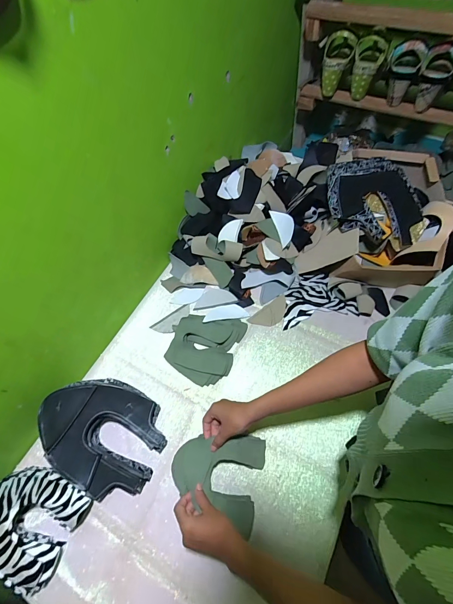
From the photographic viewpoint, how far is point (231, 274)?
76.9 centimetres

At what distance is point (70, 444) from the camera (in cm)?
57.8

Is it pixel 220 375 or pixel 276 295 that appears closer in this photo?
pixel 220 375

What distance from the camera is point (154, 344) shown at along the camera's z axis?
0.738 meters

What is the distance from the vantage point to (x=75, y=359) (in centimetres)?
67.3

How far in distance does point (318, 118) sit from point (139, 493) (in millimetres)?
1388

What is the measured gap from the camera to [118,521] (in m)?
0.582

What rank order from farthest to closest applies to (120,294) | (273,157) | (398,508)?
(273,157) > (120,294) > (398,508)

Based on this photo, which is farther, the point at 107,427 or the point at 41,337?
the point at 107,427

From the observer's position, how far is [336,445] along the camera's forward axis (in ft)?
1.963

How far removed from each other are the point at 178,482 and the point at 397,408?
1.505 feet

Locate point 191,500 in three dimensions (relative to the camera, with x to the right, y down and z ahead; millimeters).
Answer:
(-61, 348, 534)

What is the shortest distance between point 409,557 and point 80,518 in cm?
56.4

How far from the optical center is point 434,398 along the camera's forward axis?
249 millimetres

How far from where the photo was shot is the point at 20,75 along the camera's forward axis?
36.7 centimetres

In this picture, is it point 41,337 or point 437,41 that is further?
point 437,41

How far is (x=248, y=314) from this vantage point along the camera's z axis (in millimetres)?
742

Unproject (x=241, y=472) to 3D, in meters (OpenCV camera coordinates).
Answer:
(0.029, 0.333, 0.598)

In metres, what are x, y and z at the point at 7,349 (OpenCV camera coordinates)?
(-0.363, 0.079, 0.505)

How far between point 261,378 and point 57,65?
0.626 metres

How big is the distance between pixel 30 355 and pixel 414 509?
0.598 metres

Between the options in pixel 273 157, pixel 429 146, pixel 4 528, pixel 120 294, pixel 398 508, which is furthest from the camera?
pixel 429 146

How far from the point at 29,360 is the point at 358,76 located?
3.496ft
